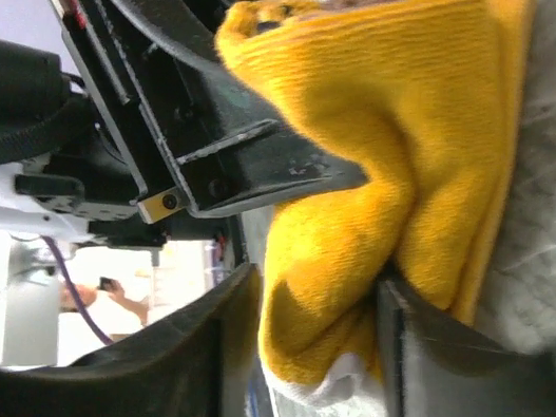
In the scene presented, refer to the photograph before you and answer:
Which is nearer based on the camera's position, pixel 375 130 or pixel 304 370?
pixel 375 130

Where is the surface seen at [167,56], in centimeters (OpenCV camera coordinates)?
(-3.8, -5.3, 16.8)

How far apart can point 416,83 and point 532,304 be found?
0.215 ft

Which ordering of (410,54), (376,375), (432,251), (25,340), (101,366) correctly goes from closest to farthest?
(101,366), (410,54), (432,251), (376,375), (25,340)

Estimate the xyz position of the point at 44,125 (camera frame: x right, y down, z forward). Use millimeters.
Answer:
(-107, -38, 227)

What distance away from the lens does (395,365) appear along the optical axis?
0.114 metres

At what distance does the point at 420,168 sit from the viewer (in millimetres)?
115

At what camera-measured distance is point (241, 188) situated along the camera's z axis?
174mm

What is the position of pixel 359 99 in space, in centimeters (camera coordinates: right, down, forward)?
(1.9, -2.5, 10.6)

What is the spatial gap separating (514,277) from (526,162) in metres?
0.032

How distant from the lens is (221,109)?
16.3cm

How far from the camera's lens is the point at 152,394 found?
0.229ft

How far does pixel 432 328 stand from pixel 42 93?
210 mm

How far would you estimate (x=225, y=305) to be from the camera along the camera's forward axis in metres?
0.111

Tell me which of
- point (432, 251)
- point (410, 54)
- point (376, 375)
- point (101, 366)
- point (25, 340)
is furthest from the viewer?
point (25, 340)

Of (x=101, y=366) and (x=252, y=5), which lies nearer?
(x=101, y=366)

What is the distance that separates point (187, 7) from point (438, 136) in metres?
0.101

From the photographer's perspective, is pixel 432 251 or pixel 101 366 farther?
pixel 432 251

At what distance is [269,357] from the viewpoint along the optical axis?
14.0cm

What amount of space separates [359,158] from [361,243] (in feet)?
0.077

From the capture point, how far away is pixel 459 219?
11.4 cm

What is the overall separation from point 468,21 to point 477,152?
3.1cm

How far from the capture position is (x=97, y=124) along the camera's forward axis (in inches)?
9.33
